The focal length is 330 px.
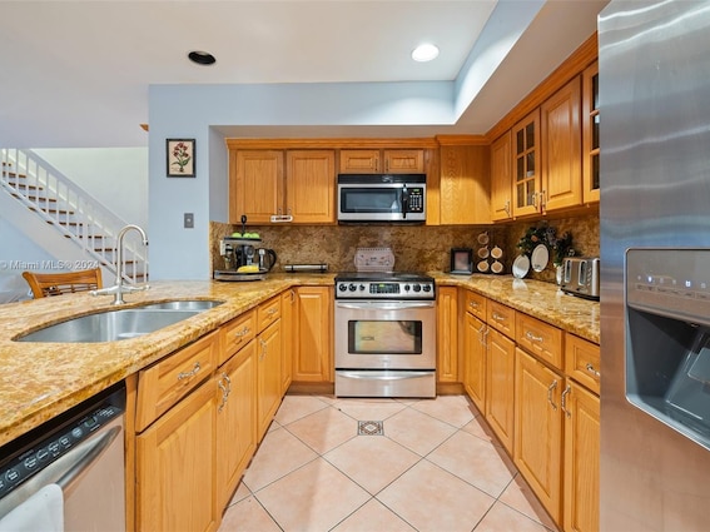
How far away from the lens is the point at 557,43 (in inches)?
61.1

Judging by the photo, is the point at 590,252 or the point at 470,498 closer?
the point at 470,498

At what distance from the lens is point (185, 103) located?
2.45m

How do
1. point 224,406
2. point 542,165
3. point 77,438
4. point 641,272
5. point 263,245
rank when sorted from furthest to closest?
point 263,245
point 542,165
point 224,406
point 641,272
point 77,438

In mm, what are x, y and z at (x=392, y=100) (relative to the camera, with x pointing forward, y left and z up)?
(2496, -277, 1247)

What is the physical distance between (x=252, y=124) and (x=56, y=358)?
7.20 ft

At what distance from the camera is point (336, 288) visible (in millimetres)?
2494

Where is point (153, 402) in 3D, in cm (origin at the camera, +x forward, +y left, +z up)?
(81, 51, -35)

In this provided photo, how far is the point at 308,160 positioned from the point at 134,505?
8.35ft

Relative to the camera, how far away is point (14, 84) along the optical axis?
92.9 inches

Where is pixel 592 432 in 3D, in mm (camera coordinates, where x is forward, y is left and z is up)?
(1085, -754, -531)

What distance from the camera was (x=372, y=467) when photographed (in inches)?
67.3

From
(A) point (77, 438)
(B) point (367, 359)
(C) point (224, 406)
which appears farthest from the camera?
(B) point (367, 359)

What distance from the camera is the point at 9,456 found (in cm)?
50

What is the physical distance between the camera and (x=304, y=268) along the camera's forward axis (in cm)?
309

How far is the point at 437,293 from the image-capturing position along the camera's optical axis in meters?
2.52

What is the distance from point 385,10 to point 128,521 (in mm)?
2267

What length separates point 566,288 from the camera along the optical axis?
1802mm

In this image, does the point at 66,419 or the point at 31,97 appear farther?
the point at 31,97

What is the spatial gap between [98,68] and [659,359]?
3211 mm

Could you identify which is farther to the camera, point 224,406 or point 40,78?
point 40,78

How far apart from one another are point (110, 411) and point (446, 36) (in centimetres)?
232

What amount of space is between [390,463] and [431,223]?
187cm
